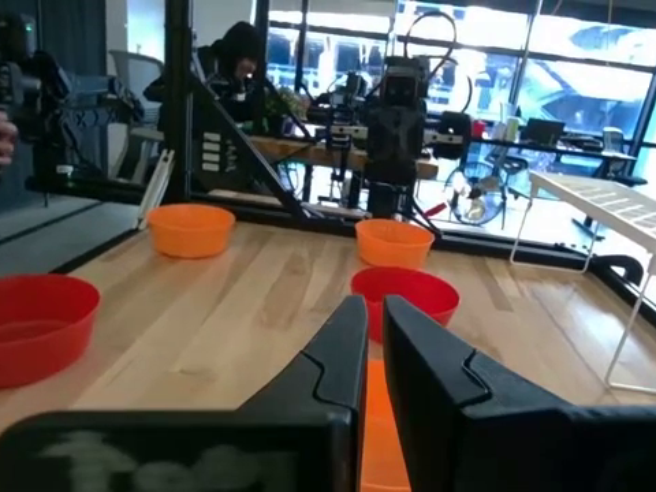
Which direction and how far sideways to align the fingertips with the red bowl at (4, 327)? I need it in centimeters. Tell me briefly. -> Approximately 31.0 centimetres left.
What up/down adjustment of the end effector, in its own frame, centers it on the red bowl at (4, 327)? I need it in centimeters. Tell me briefly. -> Looks like 15.1 centimetres down.
How far is the red bowl at (4, 327) in front of your fingers, counting only the direction they point? I need it in centimeters. Tell me briefly. -> 24.4 centimetres.
